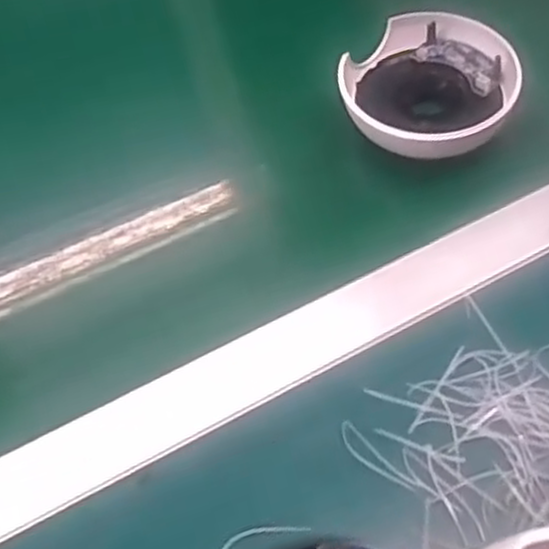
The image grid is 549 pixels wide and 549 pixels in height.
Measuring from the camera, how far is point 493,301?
16.62 inches

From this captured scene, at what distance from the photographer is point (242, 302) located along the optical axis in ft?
2.63

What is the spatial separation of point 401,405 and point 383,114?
0.661 ft

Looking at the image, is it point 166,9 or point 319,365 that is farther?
point 166,9

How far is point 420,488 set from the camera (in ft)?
1.25

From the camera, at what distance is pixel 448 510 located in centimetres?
37.4

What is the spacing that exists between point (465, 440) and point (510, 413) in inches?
1.10

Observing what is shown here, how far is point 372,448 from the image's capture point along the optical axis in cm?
39.6

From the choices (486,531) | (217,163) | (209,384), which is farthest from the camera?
(217,163)

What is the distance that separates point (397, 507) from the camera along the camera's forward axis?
38.1 centimetres

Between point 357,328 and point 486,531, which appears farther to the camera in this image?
point 357,328

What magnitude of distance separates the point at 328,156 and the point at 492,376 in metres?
0.44

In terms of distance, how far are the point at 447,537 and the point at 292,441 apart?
9.1cm

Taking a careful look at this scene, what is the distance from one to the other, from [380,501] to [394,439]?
0.101ft

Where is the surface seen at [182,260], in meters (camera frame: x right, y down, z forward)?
(-0.085, -0.015, 0.748)

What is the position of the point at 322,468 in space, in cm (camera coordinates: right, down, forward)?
(2.5, 9.8, 40.0)

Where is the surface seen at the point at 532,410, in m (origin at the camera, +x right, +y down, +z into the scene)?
(0.134, 0.071, 0.391)

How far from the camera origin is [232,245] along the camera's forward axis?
78.6 cm

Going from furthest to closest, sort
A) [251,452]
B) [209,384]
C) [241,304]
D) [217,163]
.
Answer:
[217,163], [241,304], [209,384], [251,452]

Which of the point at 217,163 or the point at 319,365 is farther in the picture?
the point at 217,163

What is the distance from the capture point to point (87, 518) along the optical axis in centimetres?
40.2

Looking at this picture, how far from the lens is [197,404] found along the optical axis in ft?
1.46

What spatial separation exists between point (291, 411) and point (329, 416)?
0.02 m
